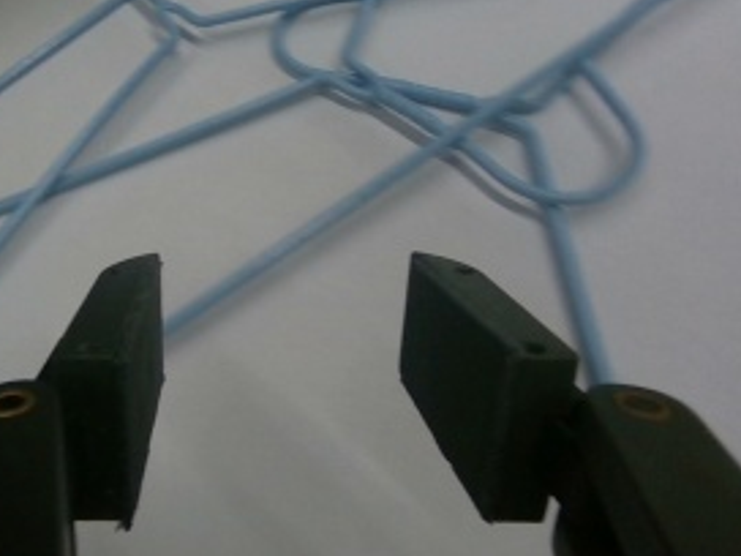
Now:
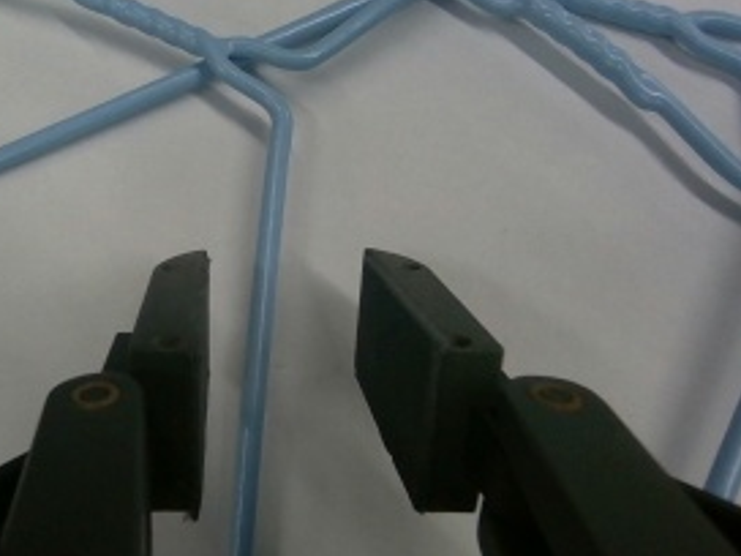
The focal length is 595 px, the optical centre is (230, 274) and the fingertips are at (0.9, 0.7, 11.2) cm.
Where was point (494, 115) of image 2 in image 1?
[362, 158]
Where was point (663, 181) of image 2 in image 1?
[471, 192]
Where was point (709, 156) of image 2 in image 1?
[497, 175]
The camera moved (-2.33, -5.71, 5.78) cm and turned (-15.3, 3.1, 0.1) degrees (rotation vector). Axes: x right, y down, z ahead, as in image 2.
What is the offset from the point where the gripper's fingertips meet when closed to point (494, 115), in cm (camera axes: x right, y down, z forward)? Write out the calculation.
In image 1: (362, 158)
Lens distortion: small
Corrected for the turn = (362, 158) rotated by (15.3, -3.1, -0.1) degrees = (339, -18)
Shift in x = 339 - 494 = -155 px
Pixels from centre = 339 - 230 = 109 px
Depth = (focal length · move right - pixels from centre · move ahead) / shift = (595 · (-2.33) - 109 · 5.78) / (-155) = (-1386.35 - 630.02) / (-155) = -2016.37 / (-155) = 13.0 cm
Right of the camera = (x - centre x) · depth / focal length = (494 - 230) · 13.0 / 595 = 5.8 cm
Down from the camera = (y - centre y) · depth / focal length = (115 - 274) · 13.0 / 595 = -3.5 cm
Offset = (right, down, depth) - fingertips = (5.8, -3.5, 13.0) - (0.9, 0.7, 11.2) = (4.9, -4.2, 1.8) cm
Between the fingers? no
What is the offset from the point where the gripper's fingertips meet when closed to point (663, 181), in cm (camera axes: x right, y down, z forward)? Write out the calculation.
In image 1: (471, 192)
Lens distortion: small
Corrected for the turn = (471, 192) rotated by (15.3, -3.1, -0.1) degrees = (451, 23)
Shift in x = 451 - 663 = -212 px
Pixels from centre = 451 - 230 = 221 px
Depth = (focal length · move right - pixels from centre · move ahead) / shift = (595 · (-2.33) - 221 · 5.78) / (-212) = (-1386.35 - 1277.38) / (-212) = -2663.73 / (-212) = 12.6 cm
Right of the camera = (x - centre x) · depth / focal length = (663 - 230) · 12.6 / 595 = 9.2 cm
Down from the camera = (y - centre y) · depth / focal length = (181 - 274) · 12.6 / 595 = -2.0 cm
Offset = (right, down, depth) - fingertips = (9.2, -2.0, 12.6) - (0.9, 0.7, 11.2) = (8.3, -2.7, 1.4) cm
Between the fingers? no
